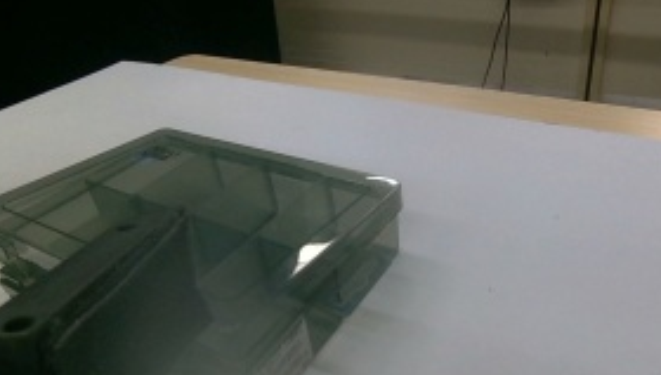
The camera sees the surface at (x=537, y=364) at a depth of 22.0 cm.
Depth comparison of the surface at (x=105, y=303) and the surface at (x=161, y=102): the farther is the surface at (x=161, y=102).
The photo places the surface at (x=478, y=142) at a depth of 39.9 cm.
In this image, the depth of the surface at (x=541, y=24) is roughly 141.0 cm.
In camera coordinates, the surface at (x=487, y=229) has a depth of 30.5 cm.
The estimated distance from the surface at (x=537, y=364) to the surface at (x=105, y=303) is 20.5 cm.
